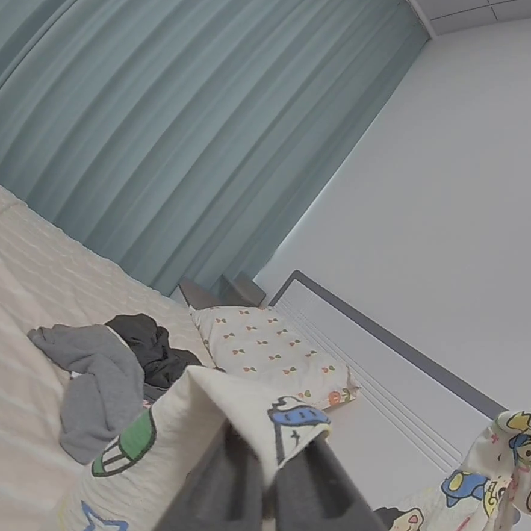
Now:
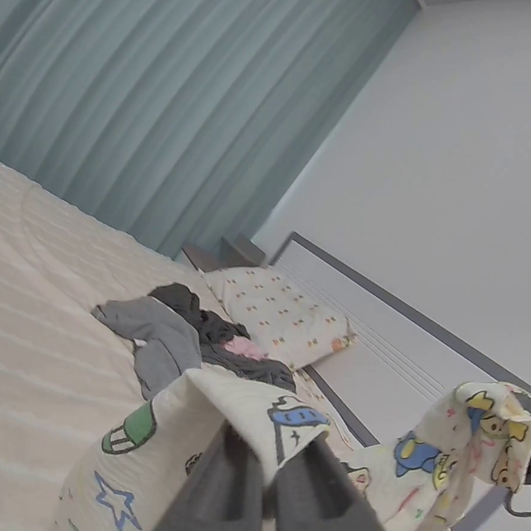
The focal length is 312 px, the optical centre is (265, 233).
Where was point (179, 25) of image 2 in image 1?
[180, 52]
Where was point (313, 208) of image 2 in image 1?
[318, 246]
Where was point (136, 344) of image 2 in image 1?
[72, 376]
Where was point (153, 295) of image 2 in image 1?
[109, 325]
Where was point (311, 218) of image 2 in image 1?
[316, 257]
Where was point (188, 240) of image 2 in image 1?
[185, 276]
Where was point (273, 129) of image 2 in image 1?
[278, 162]
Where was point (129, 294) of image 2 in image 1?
[87, 320]
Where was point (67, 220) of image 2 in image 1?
[43, 240]
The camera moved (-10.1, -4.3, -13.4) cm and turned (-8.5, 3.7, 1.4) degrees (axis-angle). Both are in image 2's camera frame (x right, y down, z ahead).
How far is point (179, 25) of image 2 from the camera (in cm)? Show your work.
Same point in image 1: (180, 52)
Lens distortion: too large to triangulate
Estimated depth: about 132.9 cm
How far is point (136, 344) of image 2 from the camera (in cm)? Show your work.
Same point in image 1: (72, 376)
Lens distortion: too large to triangulate
Estimated depth: about 62.7 cm
